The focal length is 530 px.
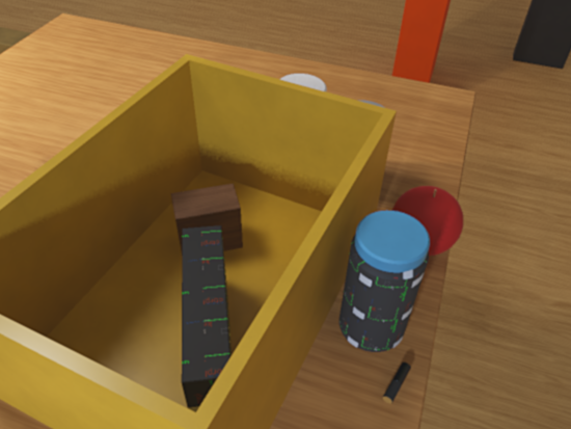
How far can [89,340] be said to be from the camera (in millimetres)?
539

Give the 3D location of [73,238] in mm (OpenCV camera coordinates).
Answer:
(-214, 24, 530)

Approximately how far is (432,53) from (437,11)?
0.529 ft

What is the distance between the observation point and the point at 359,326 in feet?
1.677

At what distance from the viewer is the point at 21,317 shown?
19.61 inches

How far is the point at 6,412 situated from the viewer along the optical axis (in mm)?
486

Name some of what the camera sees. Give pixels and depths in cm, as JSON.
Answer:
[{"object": "block", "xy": [210, 212], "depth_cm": 58.0}, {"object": "jar", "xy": [382, 279], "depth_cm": 45.2}, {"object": "box", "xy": [204, 313], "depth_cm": 45.6}, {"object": "battery", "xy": [397, 382], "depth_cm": 50.4}]

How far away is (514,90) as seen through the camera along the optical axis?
7.819 feet

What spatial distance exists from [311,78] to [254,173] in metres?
0.142

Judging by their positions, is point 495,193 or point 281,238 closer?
point 281,238

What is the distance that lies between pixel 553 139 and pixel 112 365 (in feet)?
6.842

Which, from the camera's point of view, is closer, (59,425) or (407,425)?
(59,425)

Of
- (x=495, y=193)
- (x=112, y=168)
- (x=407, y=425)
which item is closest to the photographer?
(x=407, y=425)

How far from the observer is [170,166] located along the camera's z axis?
0.656 meters

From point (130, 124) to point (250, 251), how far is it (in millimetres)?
200

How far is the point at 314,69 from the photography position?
947 mm

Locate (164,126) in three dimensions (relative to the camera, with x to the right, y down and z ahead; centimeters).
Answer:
(-14.1, -10.3, 61.5)

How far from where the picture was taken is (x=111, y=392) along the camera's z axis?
32.6 cm
